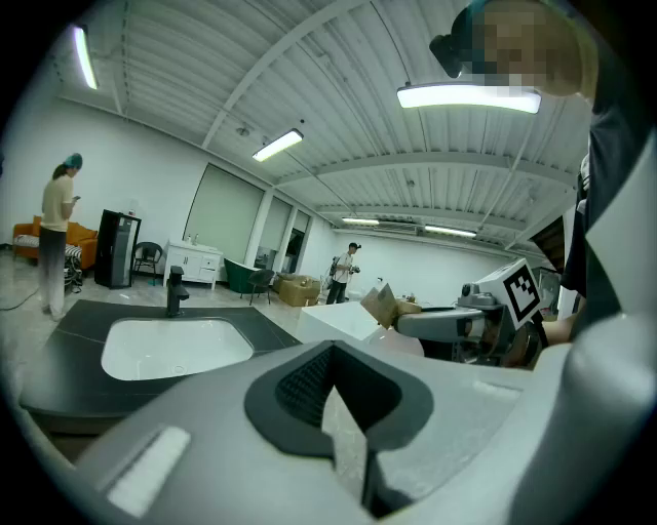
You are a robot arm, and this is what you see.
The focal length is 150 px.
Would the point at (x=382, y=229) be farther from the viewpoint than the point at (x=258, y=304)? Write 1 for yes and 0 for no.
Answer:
1
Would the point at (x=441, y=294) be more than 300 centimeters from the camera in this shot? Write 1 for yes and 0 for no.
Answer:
1
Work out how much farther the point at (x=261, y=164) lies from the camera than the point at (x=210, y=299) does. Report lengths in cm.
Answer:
72
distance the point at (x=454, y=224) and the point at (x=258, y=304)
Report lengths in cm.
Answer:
495
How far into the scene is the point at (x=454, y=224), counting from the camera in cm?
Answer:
331
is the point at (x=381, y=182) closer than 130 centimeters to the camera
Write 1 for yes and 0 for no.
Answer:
0
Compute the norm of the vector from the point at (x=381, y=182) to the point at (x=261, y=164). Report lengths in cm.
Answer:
257
